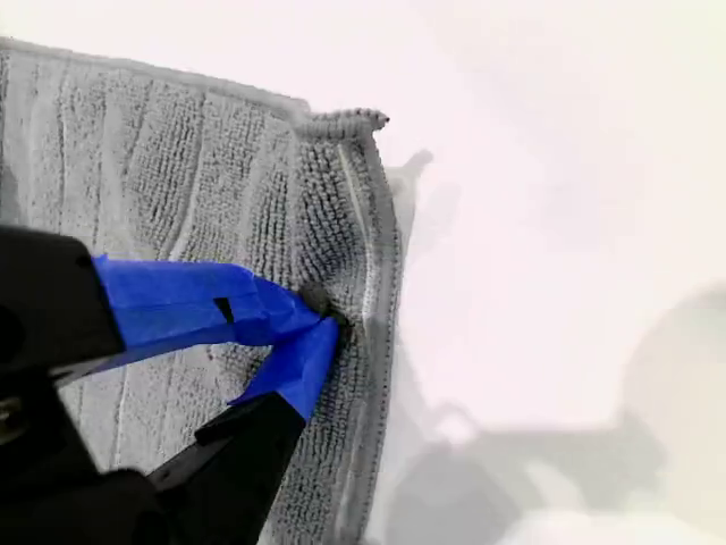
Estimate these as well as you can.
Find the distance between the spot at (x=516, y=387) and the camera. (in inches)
4.3 inches
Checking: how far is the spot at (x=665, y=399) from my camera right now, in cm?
9.5 centimetres
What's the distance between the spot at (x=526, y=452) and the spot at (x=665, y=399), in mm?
30 millimetres
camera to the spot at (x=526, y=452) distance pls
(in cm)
11.0 centimetres
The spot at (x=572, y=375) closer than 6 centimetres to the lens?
no
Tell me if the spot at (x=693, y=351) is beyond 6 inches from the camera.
no
